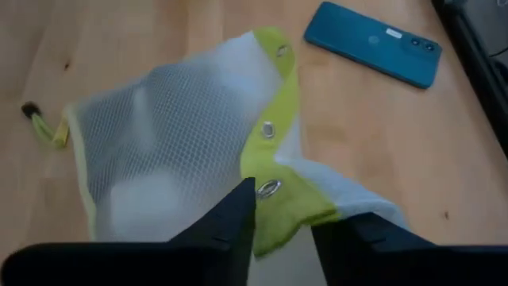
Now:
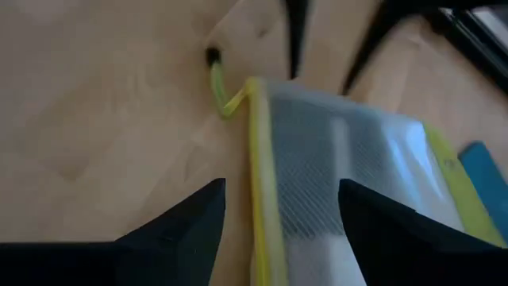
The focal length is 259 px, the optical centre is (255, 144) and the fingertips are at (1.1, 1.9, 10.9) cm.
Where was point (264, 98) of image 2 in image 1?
[73, 117]
